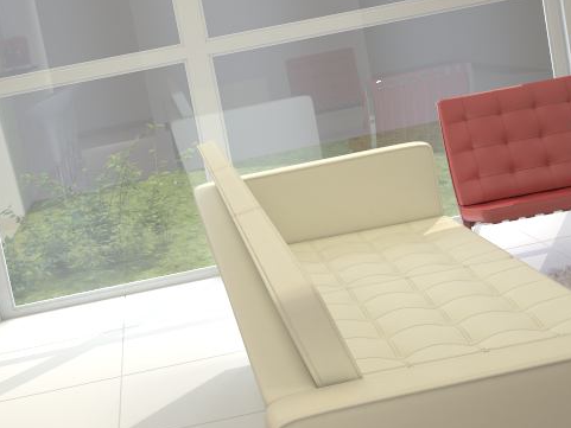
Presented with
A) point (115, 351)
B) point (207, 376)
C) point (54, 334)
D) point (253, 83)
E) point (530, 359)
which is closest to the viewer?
point (530, 359)

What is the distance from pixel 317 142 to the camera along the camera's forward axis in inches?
225

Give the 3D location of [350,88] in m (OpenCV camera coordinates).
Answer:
(0.35, -0.68, 5.69)

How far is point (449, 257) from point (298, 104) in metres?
2.18

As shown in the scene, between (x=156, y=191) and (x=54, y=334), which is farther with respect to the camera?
(x=156, y=191)

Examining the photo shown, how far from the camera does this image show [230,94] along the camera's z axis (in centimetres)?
560

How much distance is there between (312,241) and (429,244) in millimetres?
531

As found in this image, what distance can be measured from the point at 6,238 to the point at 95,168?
0.61 metres

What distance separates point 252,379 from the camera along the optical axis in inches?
161

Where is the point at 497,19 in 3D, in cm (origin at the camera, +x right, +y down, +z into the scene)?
(115, -106, 573)

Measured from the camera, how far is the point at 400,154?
4.22 metres

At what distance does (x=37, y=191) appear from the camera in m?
5.55

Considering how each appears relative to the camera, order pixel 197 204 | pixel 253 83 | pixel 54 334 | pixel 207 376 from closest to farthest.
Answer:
pixel 197 204
pixel 207 376
pixel 54 334
pixel 253 83

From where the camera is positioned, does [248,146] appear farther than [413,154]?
Yes

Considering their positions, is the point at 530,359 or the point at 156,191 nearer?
the point at 530,359

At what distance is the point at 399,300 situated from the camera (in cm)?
325

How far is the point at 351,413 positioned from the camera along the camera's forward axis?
5.74 ft

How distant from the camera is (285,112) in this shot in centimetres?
566

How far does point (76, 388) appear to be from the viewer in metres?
4.35

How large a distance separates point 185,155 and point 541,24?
2072mm

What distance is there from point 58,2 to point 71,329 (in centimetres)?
169

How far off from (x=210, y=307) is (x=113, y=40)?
150 centimetres

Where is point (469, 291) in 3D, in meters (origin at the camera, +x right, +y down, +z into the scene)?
(0.55, 0.23, 3.24)
